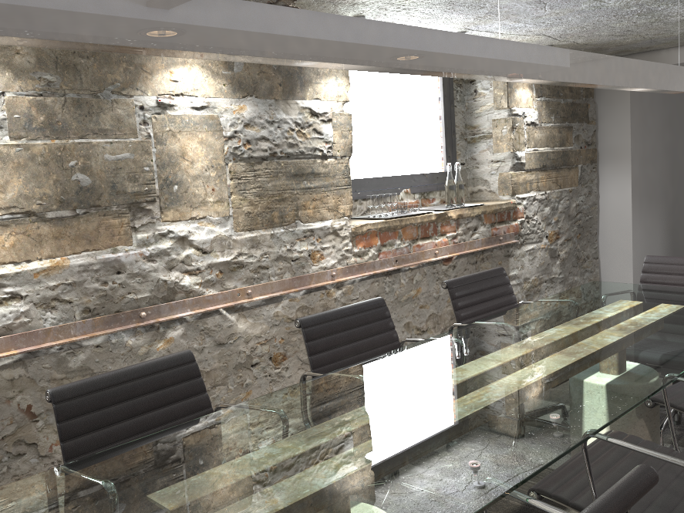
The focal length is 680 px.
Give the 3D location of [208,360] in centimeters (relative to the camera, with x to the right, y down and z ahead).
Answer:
(-62, 48, 319)

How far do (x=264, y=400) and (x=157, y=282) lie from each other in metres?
1.12

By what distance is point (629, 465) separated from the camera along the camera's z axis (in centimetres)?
203

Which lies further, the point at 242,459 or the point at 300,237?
the point at 300,237

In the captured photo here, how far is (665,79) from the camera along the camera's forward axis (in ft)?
9.63

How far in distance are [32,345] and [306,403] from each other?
123cm

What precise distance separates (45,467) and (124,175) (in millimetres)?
1202

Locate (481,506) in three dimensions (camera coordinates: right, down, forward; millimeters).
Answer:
(274, 490, 1347)

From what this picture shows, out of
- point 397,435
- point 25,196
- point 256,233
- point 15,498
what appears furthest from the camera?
point 256,233

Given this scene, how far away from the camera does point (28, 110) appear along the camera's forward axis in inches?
101

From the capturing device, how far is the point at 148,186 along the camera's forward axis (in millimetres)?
2929

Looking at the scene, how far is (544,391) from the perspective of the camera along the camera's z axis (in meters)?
1.97

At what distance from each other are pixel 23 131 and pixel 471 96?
11.1 ft

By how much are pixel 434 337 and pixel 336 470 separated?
1.18 m

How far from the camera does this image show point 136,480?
1.56 meters

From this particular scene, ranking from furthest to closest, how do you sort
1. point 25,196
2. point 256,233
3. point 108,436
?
point 256,233, point 25,196, point 108,436

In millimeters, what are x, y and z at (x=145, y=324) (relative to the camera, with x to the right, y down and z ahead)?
(-828, 286, 2882)

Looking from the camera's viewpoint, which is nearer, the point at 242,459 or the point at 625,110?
the point at 242,459

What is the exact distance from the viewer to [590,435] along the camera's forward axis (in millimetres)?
1653

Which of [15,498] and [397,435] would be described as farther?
[397,435]

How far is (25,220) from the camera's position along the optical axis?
8.51ft

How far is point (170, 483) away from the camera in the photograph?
154cm

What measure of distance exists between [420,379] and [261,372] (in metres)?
1.42
